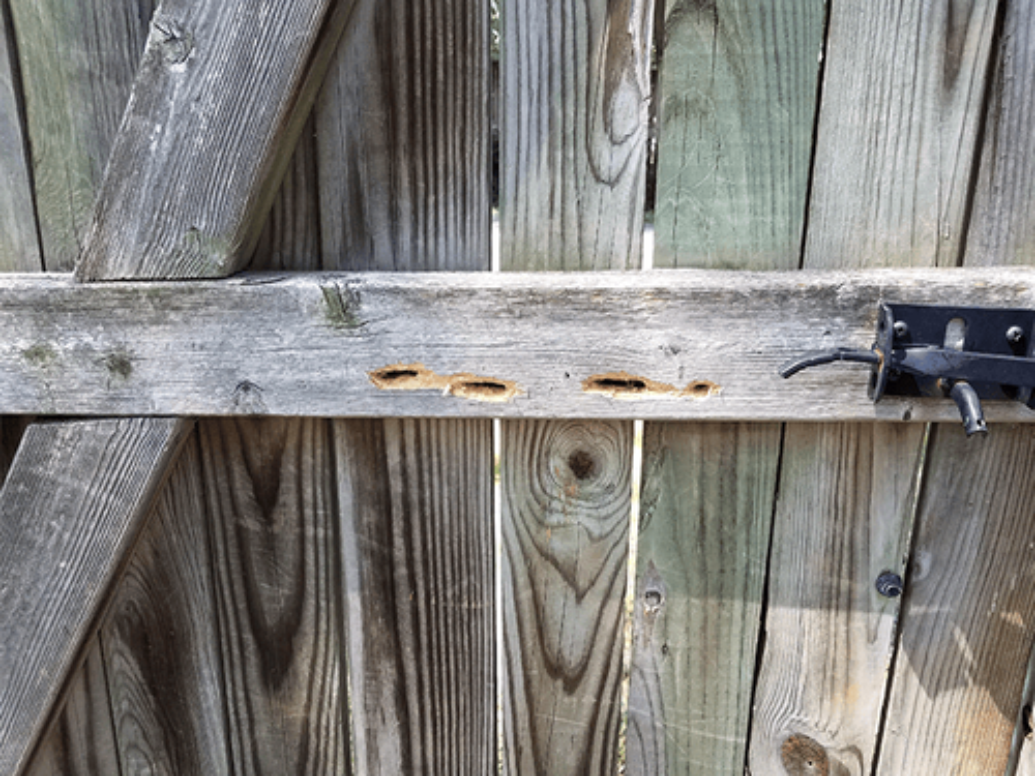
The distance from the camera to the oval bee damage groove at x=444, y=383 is 688 mm.
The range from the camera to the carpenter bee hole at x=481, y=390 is 691 mm.
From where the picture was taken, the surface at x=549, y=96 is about 683 mm away.
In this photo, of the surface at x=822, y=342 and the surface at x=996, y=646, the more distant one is the surface at x=996, y=646.
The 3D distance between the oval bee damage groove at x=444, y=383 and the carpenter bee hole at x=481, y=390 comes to 24 mm.
